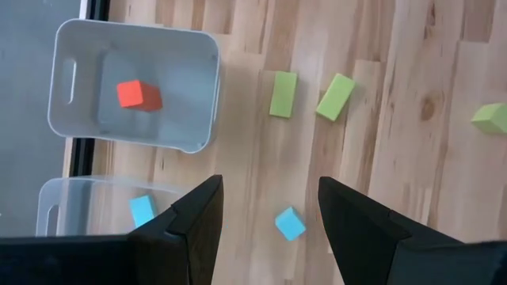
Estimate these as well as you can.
Query: Suppose the picture is mirrored top-to-bottom. Is the light blue block at (143, 210) then to the left or right of the small light blue cube at (289, 224)?
Result: left
Query: If detections are sorted by top-left-origin y in descending order, which comes first, the small red-orange cube at (139, 98) or the light blue block at (143, 210)?
Result: the light blue block
Query: If a loop walks image rows from top to bottom, which of the small red-orange cube at (139, 98) or the small light blue cube at (289, 224) does it hit first?
Result: the small red-orange cube
Query: Which side of the small light blue cube at (289, 224), left or right in the camera view, faces away from the small red-orange cube at (139, 98)?
Result: right
Query: Sweeping sideways from the photo's centre, which direction gets you to the edge without ever passing the light blue block at (143, 210), left or right?
Result: right
Query: If you cut the photo in half but wanted to keep the small red-orange cube at (139, 98), which half would you throw away, left or right?
Result: right
